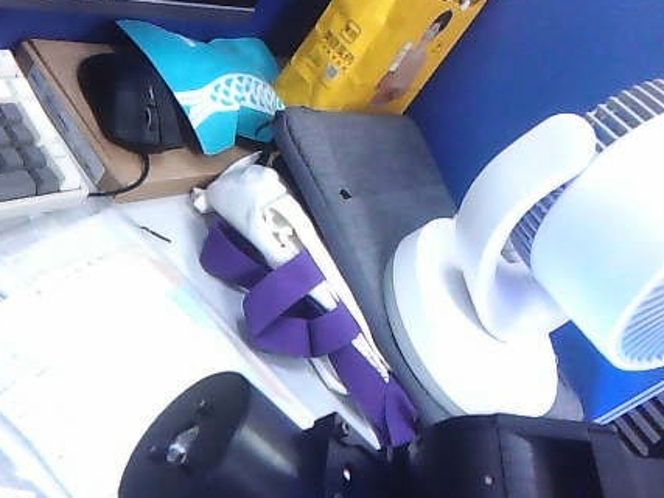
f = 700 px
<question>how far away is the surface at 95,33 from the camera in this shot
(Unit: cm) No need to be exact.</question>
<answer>67 cm.</answer>
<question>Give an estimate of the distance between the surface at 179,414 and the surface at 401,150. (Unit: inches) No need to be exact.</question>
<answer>23 in.</answer>
